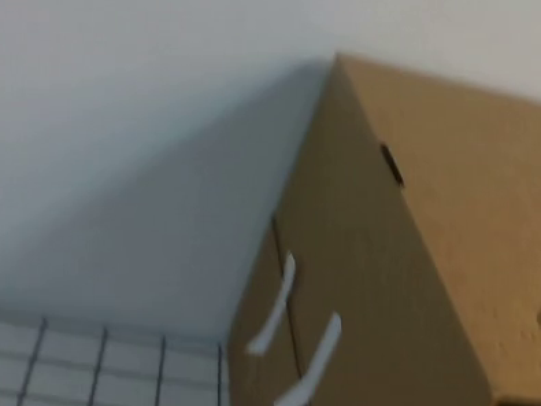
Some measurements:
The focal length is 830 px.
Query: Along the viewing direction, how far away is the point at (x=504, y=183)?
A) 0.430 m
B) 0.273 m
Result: A)
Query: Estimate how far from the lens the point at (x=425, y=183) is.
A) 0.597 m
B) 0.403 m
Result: B)
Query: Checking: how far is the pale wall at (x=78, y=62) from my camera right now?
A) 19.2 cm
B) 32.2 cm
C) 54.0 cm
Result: C)
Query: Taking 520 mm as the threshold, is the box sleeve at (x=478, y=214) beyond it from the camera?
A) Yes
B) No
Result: B)
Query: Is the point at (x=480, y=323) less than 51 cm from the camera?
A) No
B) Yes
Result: B)
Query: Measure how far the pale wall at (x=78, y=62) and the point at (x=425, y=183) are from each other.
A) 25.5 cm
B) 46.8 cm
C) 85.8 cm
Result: A)
